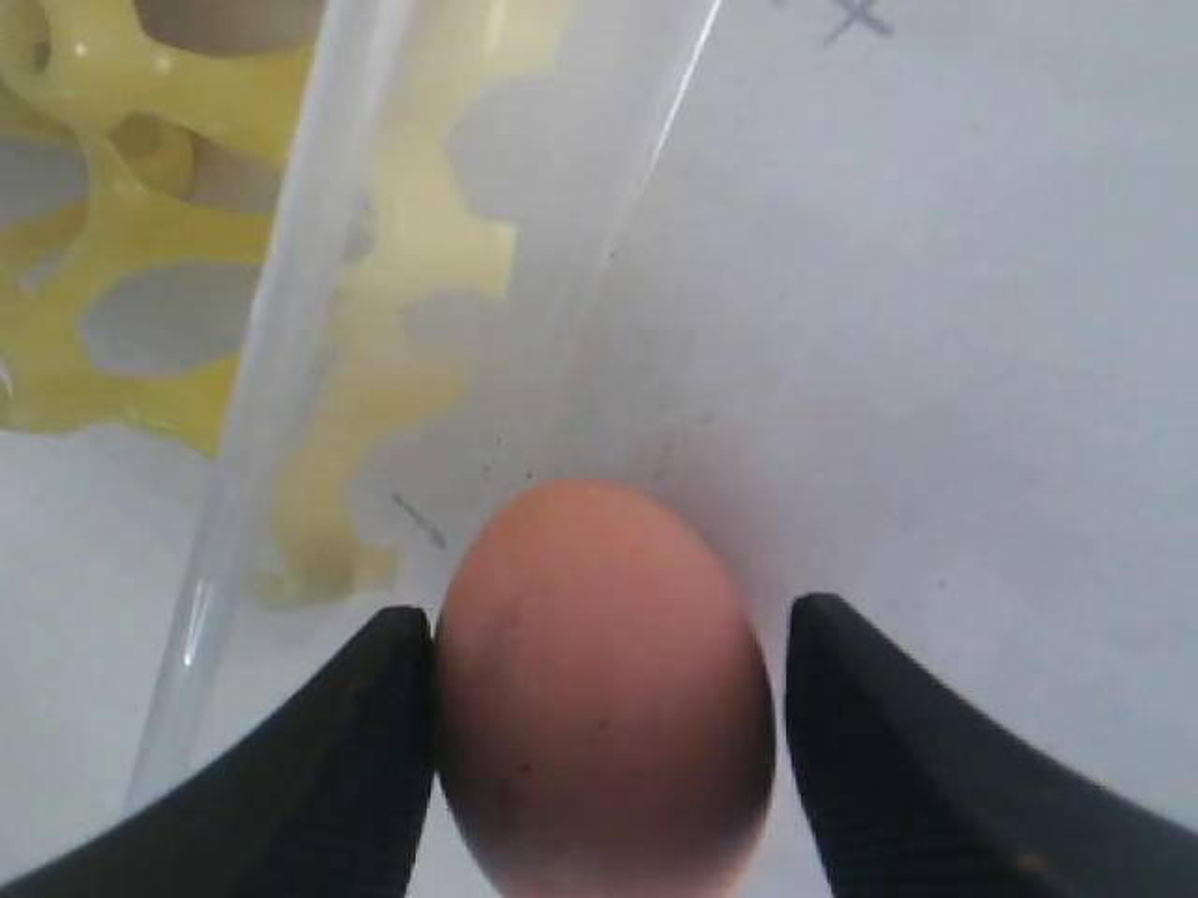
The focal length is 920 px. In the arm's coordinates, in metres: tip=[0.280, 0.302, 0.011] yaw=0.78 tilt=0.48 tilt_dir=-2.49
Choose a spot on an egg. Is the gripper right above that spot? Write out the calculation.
Egg: at (603, 683)
Spot straight below the gripper: (607, 670)
Offset right in the image ≈ 0.007 m
Offset up in the image ≈ 0.010 m
Image right, in the arm's axes = (cos(yaw), sin(yaw)) = (cos(0.78), sin(0.78)) = (0.711, 0.703)
Image up, in the arm's axes = (-sin(yaw), cos(yaw)) = (-0.703, 0.711)
Move = offset right × image right + offset up × image up = 0.007 × (0.711, 0.703) + 0.010 × (-0.703, 0.711) = (-0.002, 0.012) m
Goal = tip + move = (0.280, 0.302) + (-0.002, 0.012) = (0.278, 0.314) m
Distance to move = √((-0.002)² + 0.012²) = 0.012 m
Lined up (within 0.02 m)? 0.012 < 0.02, so yes
